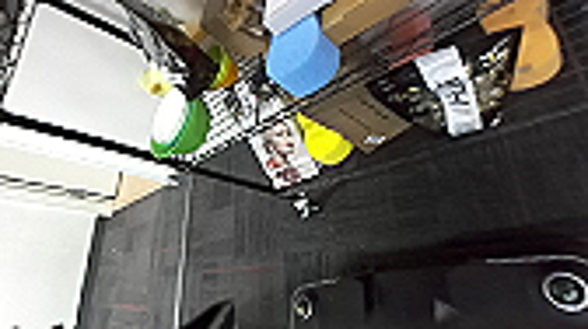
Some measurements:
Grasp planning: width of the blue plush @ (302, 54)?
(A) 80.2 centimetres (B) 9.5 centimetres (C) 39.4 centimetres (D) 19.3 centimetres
(B) 9.5 centimetres
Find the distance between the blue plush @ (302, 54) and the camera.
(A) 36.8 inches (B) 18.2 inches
(B) 18.2 inches
